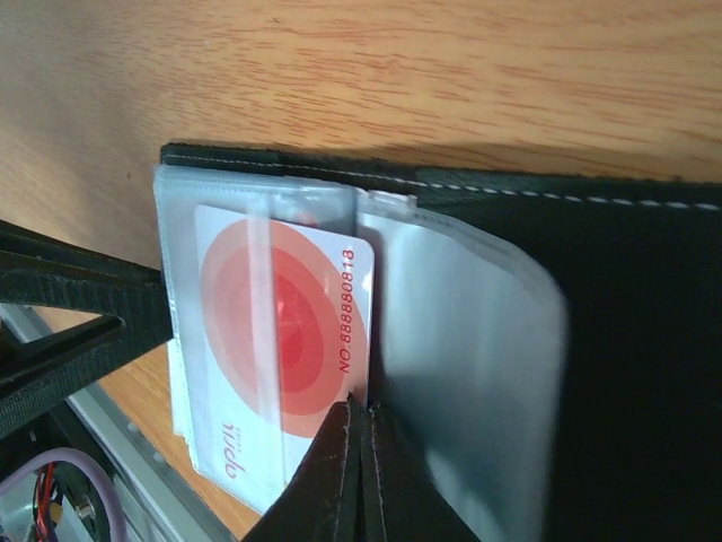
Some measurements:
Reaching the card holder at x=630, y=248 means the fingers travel 4 centimeters right, 5 centimeters up and 1 centimeter back.
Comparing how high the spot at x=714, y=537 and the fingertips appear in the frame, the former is lower.
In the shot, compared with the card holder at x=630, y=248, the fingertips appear lower.
